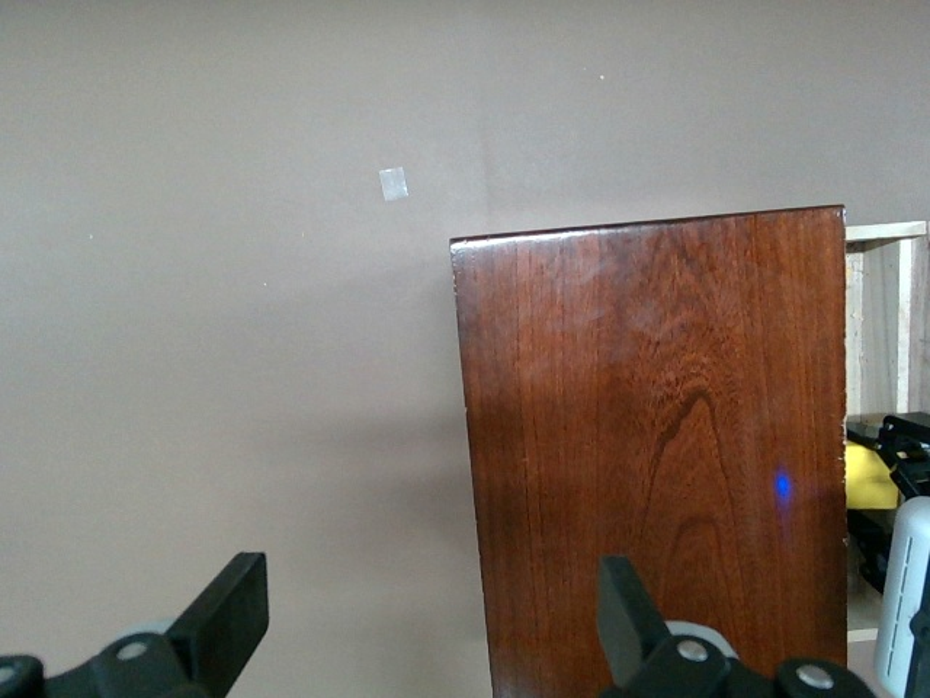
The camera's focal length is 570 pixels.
**Question:** Which direction and how far sideways to align the fingertips with the yellow block @ (869, 487)?
[a] right 308 mm
[b] left 308 mm
**Answer:** a

**Question:** What is the forward (approach-axis) distance from the jaw tips to the yellow block @ (869, 487)?
[a] 248 mm
[b] 393 mm
**Answer:** a

